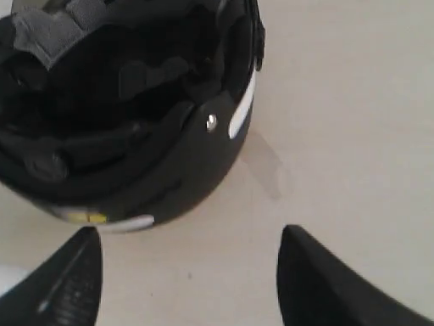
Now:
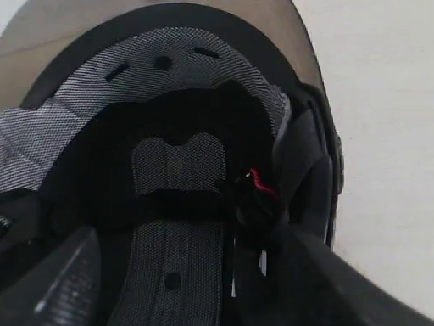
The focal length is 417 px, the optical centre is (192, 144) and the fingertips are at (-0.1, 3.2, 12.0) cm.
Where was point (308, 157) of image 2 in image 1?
[235, 14]
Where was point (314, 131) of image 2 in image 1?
[243, 4]
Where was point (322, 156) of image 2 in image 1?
[245, 15]
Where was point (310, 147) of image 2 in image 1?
[238, 10]
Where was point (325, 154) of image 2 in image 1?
[248, 15]
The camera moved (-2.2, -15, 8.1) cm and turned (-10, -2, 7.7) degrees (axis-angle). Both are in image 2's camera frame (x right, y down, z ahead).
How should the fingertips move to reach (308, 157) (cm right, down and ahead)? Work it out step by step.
In image 1: (235, 14)
Lens distortion: small
With the camera's turn undone = (235, 14) rotated by (10, 2, -7.7) degrees = (229, -78)
Disparity in y = -78 - 157 = -235 px
Pixels from centre = -78 - 144 = -222 px
Depth = (focal length * move down - pixels from centre * move ahead) / disparity = (417 * (-15) - (-222) * 8.1) / (-235) = (-6255 - (-1798.2)) / (-235) = -4456.8 / (-235) = 19.0 cm
Right of the camera = (x - centre x) * depth / focal length = (308 - 192) * 19.0 / 417 = 5.3 cm
Down from the camera = (y - centre y) * depth / focal length = (157 - 144) * 19.0 / 417 = 0.6 cm
Offset = (right, down, depth) - fingertips = (5.3, 0.6, 19.0) - (-0.1, 3.2, 12.0) = (5.4, -2.6, 7.0) cm
Between the fingers? no
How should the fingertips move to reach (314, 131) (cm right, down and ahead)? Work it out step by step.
In image 1: (243, 4)
Lens distortion: small
With the camera's turn undone = (243, 4) rotated by (10, 2, -7.7) degrees = (236, -91)
Disparity in y = -91 - 131 = -222 px
Pixels from centre = -91 - 144 = -235 px
Depth = (focal length * move down - pixels from centre * move ahead) / disparity = (417 * (-15) - (-235) * 8.1) / (-222) = (-6255 - (-1903.5)) / (-222) = -4351.5 / (-222) = 19.6 cm
Right of the camera = (x - centre x) * depth / focal length = (314 - 192) * 19.6 / 417 = 5.7 cm
Down from the camera = (y - centre y) * depth / focal length = (131 - 144) * 19.6 / 417 = -0.6 cm
Offset = (right, down, depth) - fingertips = (5.7, -0.6, 19.6) - (-0.1, 3.2, 12.0) = (5.8, -3.8, 7.6) cm
Between the fingers? no
